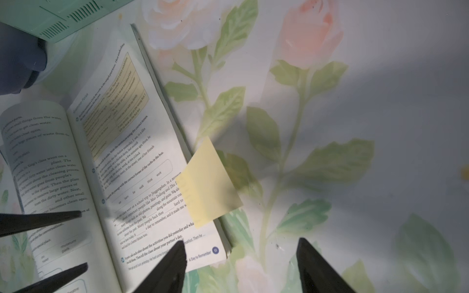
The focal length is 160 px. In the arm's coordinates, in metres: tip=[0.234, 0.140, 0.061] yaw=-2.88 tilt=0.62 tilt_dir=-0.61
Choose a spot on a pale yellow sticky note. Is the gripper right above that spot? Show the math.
Pale yellow sticky note: pixel (210, 196)
Where the gripper would land: (261, 212)
Gap right in the image ≈ -0.043 m
Gap up in the image ≈ 0.011 m
Image right, in the arm's axes = (cos(yaw), sin(yaw)) = (cos(-2.88), sin(-2.88)) = (-0.966, -0.259)
Image up, in the arm's axes = (-sin(yaw), cos(yaw)) = (0.259, -0.966)
Move = gap right × image right + gap up × image up = -0.043 × (-0.966, -0.259) + 0.011 × (0.259, -0.966) = (0.044, 0.001) m
Goal = tip + move = (0.234, 0.140) + (0.044, 0.001) = (0.278, 0.141) m
Distance to move = √(0.044² + 0.001²) = 0.044 m
Lined up (within 0.02 m)? 0.044 ≥ 0.02, so no
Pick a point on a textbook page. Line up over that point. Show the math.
Textbook page: pixel (49, 179)
Where the gripper would land: (261, 212)
Gap right in the image ≈ -0.243 m
Gap up in the image ≈ 0.015 m
Image right, in the arm's axes = (cos(yaw), sin(yaw)) = (cos(-2.88), sin(-2.88)) = (-0.966, -0.259)
Image up, in the arm's axes = (-sin(yaw), cos(yaw)) = (0.259, -0.966)
Move = gap right × image right + gap up × image up = -0.243 × (-0.966, -0.259) + 0.015 × (0.259, -0.966) = (0.239, 0.048) m
Goal = tip + move = (0.234, 0.140) + (0.239, 0.048) = (0.473, 0.188) m
Distance to move = √(0.239² + 0.048²) = 0.244 m
Already lined up (within 0.02 m)? 0.244 ≥ 0.02, so no
